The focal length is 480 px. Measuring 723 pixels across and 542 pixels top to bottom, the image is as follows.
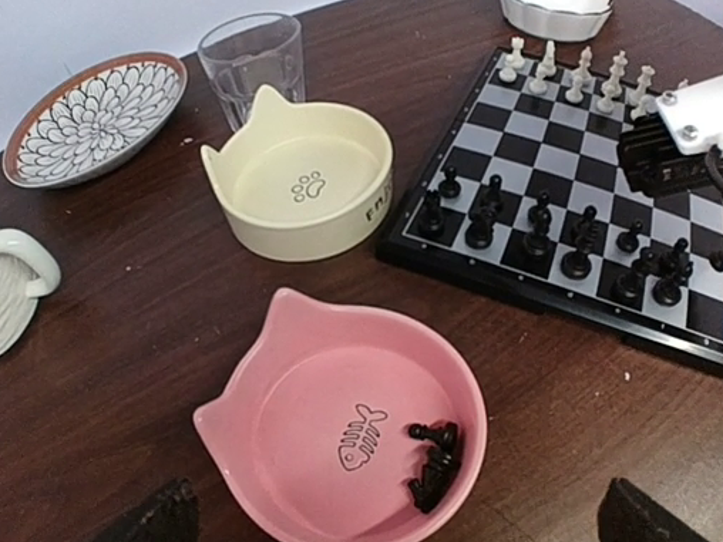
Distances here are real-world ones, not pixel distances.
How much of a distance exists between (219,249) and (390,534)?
222 millimetres

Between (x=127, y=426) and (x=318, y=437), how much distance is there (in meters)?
0.12

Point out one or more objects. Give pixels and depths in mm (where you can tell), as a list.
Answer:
- pink cat-shaped bowl [262, 357]: 243 mm
- glass [252, 51]
- patterned plate [96, 115]: 447 mm
- cream cat bowl [301, 181]: 349 mm

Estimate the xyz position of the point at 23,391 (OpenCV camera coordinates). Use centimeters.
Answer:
(-24.1, 8.6, 27.7)

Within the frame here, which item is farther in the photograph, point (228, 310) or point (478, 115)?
point (478, 115)

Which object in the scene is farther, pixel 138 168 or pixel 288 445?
pixel 138 168

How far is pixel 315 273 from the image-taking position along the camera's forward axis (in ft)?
1.03

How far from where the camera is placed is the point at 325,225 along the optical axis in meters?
0.29

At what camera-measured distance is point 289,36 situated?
355 mm

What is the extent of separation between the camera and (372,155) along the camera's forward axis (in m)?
0.34

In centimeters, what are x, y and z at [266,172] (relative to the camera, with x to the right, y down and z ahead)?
(-7.3, -7.5, 35.7)

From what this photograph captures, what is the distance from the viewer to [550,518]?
0.21 meters

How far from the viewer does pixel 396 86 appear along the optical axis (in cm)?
43.0

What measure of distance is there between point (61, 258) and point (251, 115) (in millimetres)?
195

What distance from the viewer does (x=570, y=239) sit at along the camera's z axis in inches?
11.41

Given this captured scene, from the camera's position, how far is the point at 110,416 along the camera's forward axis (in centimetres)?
26.4

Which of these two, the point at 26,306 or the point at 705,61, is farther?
the point at 705,61

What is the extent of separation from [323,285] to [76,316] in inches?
7.38
